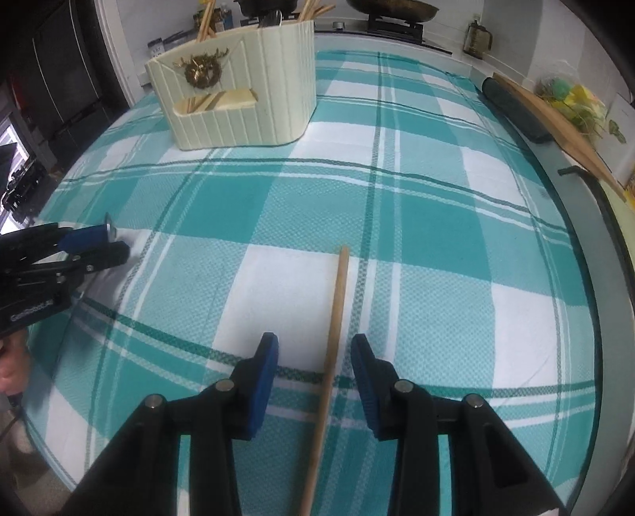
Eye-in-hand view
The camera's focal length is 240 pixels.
Determine the distance from the wooden chopstick at (331, 345) to the spot at pixel (391, 104). I need it in cm. Reply in plain English. I get 32.3 cm.
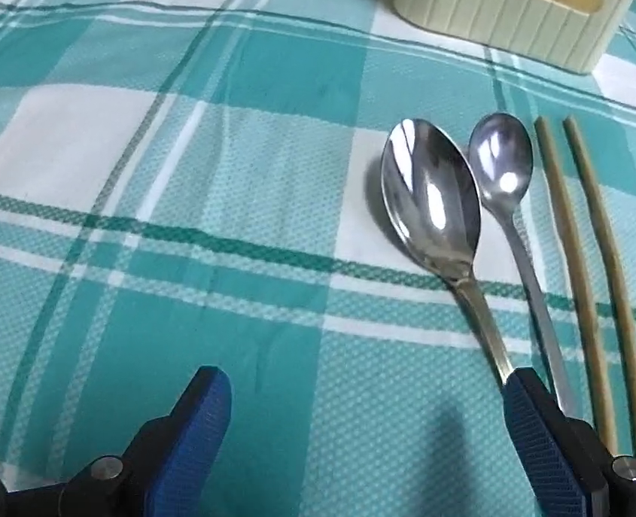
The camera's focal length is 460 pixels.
Determine the distance from the larger spoon at (432, 199) to the smaller spoon at (502, 165). I need it in cm. Reply in plain English. I get 4.3 cm.
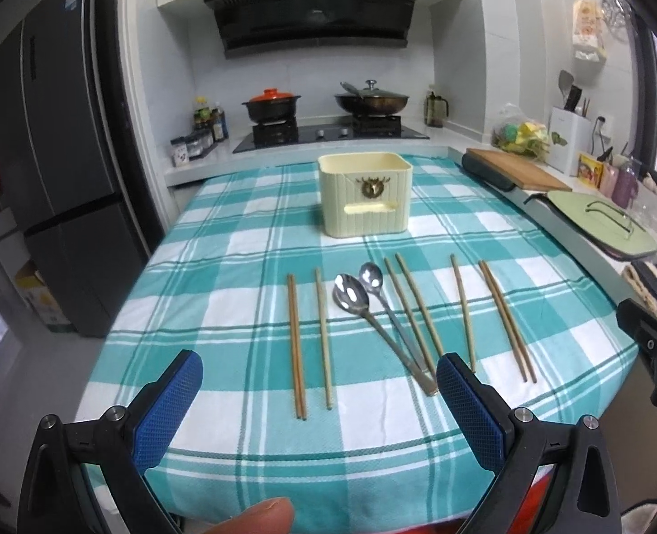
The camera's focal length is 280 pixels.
Determine the distance from the teal checked cloth at (230, 256) to the cream utensil holder at (366, 199). I need it in cm. Reply in plain English. I get 26.1 cm.
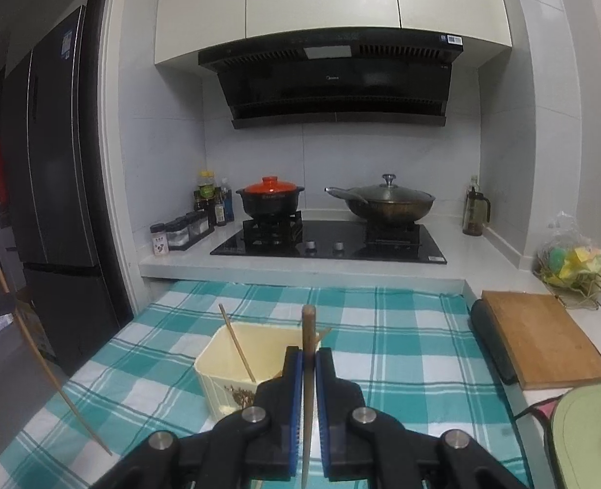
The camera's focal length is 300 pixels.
Determine the distance from the spot at pixel (347, 197) to the spot at pixel (421, 95). I need it in cm. Reply in plain English. I get 57.2 cm.
